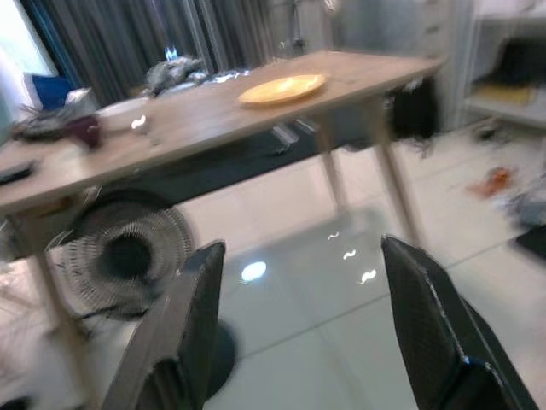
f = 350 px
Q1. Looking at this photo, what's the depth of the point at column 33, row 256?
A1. About 77.3 cm

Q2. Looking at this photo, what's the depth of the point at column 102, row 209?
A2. About 85.2 cm

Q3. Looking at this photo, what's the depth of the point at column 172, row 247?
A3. About 93.1 cm

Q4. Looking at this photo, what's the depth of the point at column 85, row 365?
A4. About 90.0 cm

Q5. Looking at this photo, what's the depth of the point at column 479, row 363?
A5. About 6.5 cm

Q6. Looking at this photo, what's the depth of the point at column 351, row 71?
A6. About 89.9 cm

